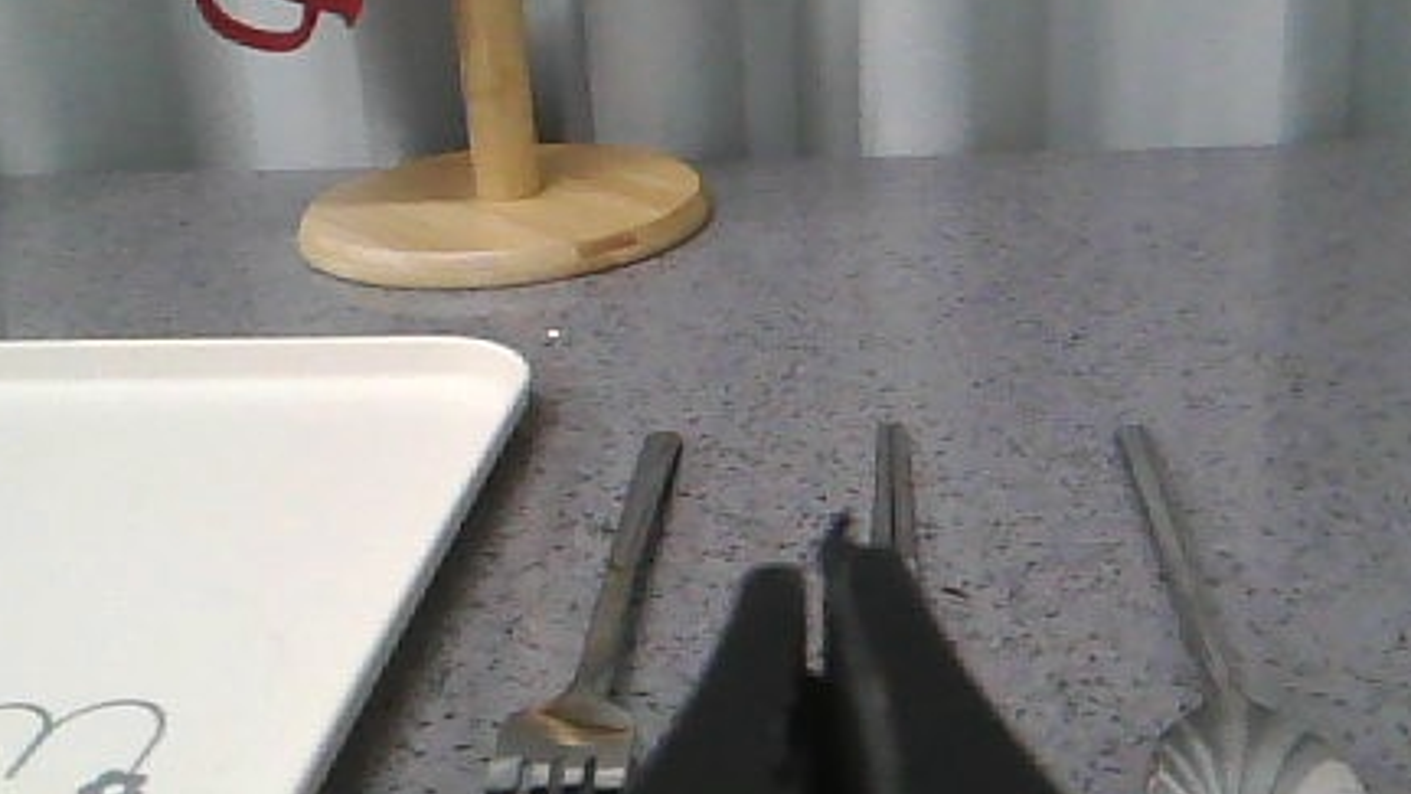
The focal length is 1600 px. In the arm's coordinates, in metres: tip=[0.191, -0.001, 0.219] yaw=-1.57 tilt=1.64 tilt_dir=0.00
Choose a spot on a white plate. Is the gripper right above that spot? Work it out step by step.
White plate: pixel (93, 586)
Spot straight below the gripper: below the image
Offset right in the image ~ -0.165 m
Offset up in the image ~ 0.215 m
Image right, in the arm's axes = (cos(yaw), sin(yaw)) = (cos(-1.57), sin(-1.57)) = (0.001, -1.000)
Image up, in the arm's axes = (-sin(yaw), cos(yaw)) = (1.000, 0.001)
Move = offset right * image right + offset up * image up = -0.165 * (0.001, -1.000) + 0.215 * (1.000, 0.001) = (0.215, 0.165) m
Goal = tip + move = (0.191, -0.001) + (0.215, 0.165) = (0.406, 0.164) m
Distance to move = sqrt(0.215**2 + 0.165**2) = 0.271 m
Lined up (within 0.02 m)? 0.271 >= 0.02, so no
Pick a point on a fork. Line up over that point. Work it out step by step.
Fork: pixel (563, 749)
Spot straight below the gripper: below the image
Offset right in the image ~ -0.047 m
Offset up in the image ~ 0.127 m
Image right, in the arm's axes = (cos(yaw), sin(yaw)) = (cos(-1.57), sin(-1.57)) = (0.001, -1.000)
Image up, in the arm's axes = (-sin(yaw), cos(yaw)) = (1.000, 0.001)
Move = offset right * image right + offset up * image up = -0.047 * (0.001, -1.000) + 0.127 * (1.000, 0.001) = (0.127, 0.047) m
Goal = tip + move = (0.191, -0.001) + (0.127, 0.047) = (0.318, 0.046) m
Distance to move = sqrt(0.127**2 + 0.047**2) = 0.135 m
Lined up before moving (within 0.02 m)? 0.135 >= 0.02, so no
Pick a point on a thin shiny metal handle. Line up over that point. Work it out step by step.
Thin shiny metal handle: pixel (1144, 468)
Spot straight below the gripper: below the image
Offset right in the image ~ 0.074 m
Offset up in the image ~ 0.257 m
Image right, in the arm's axes = (cos(yaw), sin(yaw)) = (cos(-1.57), sin(-1.57)) = (0.001, -1.000)
Image up, in the arm's axes = (-sin(yaw), cos(yaw)) = (1.000, 0.001)
Move = offset right * image right + offset up * image up = 0.074 * (0.001, -1.000) + 0.257 * (1.000, 0.001) = (0.257, -0.074) m
Goal = tip + move = (0.191, -0.001) + (0.257, -0.074) = (0.448, -0.075) m
Distance to move = sqrt(0.257**2 + (-0.074)**2) = 0.267 m
Lined up before moving (within 0.02 m)? 0.267 >= 0.02, so no
